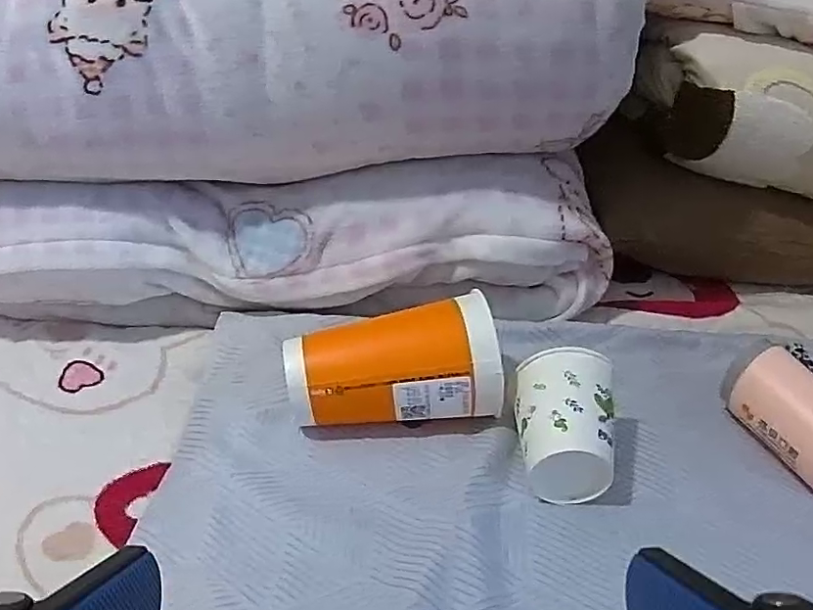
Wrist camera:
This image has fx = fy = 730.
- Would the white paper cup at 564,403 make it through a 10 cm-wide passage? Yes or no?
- yes
